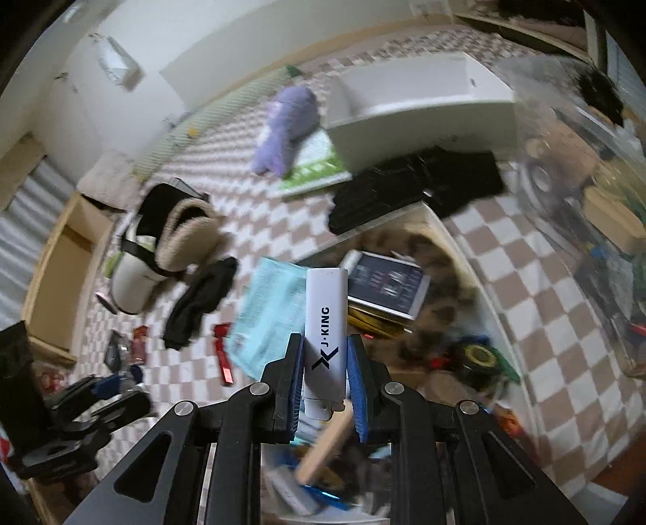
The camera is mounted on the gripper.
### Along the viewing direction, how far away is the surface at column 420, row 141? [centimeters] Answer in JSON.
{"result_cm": 30.5}

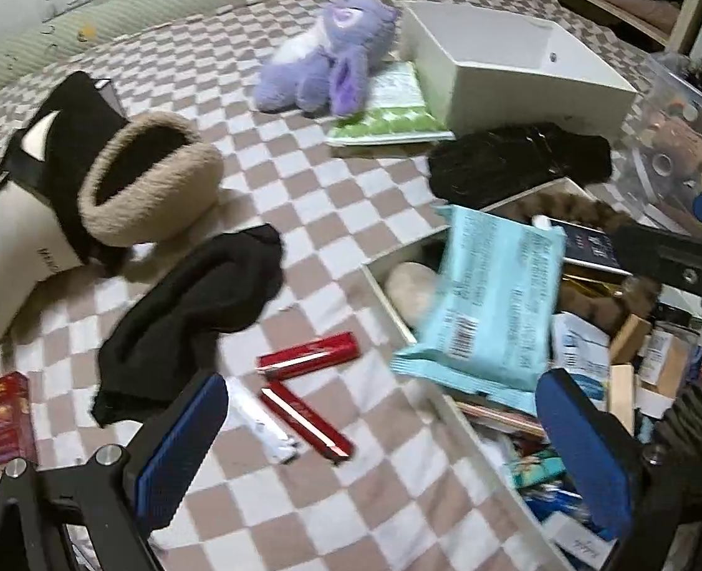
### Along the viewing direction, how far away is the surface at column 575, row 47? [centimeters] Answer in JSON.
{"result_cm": 48.7}

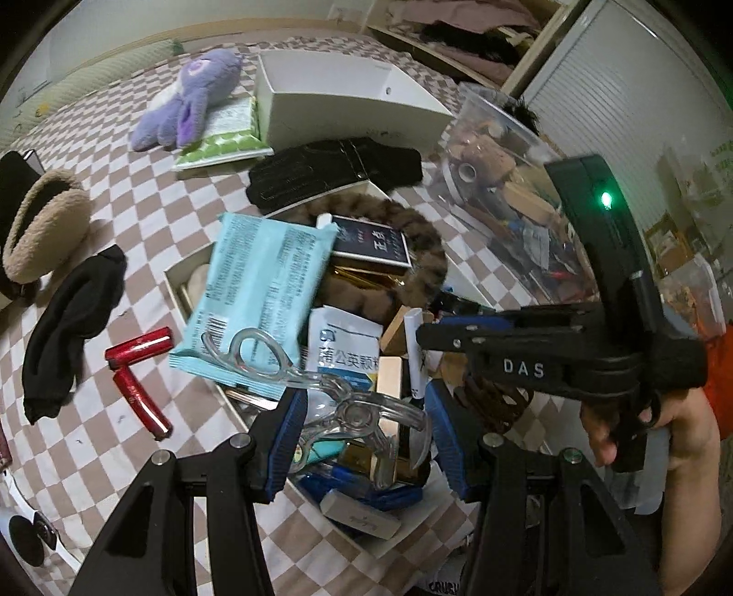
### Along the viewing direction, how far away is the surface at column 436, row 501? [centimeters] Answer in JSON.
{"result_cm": 20.0}

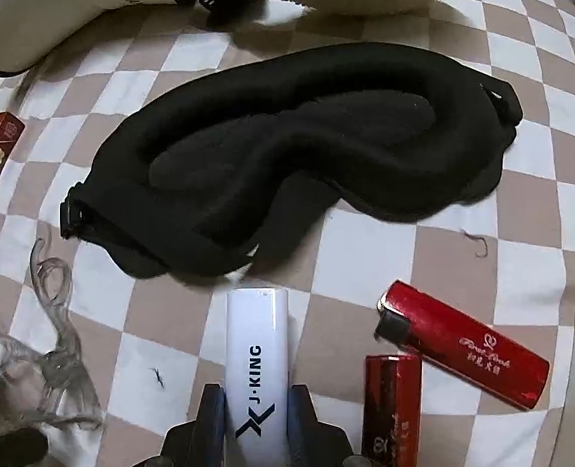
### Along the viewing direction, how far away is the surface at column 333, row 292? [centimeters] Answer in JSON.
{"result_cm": 14.4}

